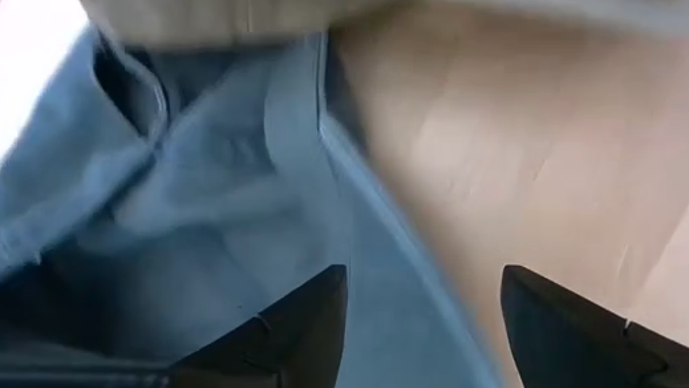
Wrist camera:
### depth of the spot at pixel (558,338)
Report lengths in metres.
0.073 metres.

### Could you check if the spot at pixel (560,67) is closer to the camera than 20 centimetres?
Yes.

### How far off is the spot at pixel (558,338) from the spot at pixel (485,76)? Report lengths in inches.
4.5 inches.

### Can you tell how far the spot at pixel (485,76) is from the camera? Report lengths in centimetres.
16.3 centimetres.

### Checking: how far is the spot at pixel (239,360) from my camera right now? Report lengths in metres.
0.061 metres.

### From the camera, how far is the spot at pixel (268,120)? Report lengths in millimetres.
167 millimetres.

